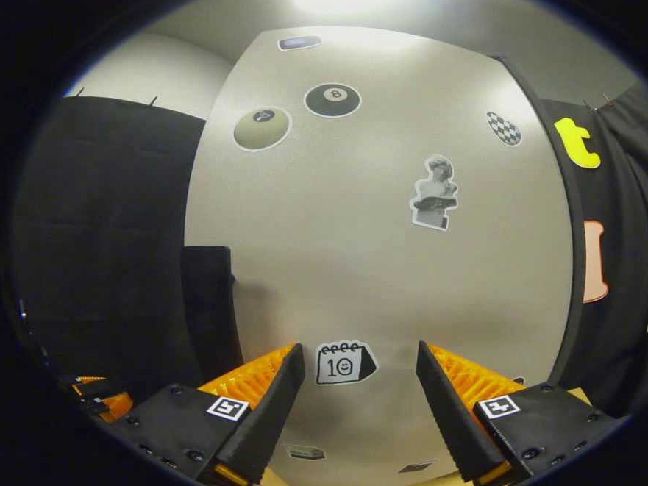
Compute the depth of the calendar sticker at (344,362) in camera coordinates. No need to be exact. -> It's 14 cm away.
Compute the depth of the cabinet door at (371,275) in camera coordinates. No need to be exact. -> It's 15 cm away.
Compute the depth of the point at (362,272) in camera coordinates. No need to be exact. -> It's 15 cm away.
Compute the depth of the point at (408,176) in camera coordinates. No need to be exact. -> It's 16 cm away.
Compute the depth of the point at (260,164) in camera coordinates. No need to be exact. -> It's 15 cm away.
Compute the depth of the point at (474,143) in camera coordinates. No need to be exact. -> It's 16 cm away.
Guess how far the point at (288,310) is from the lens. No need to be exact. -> Maybe 15 cm.
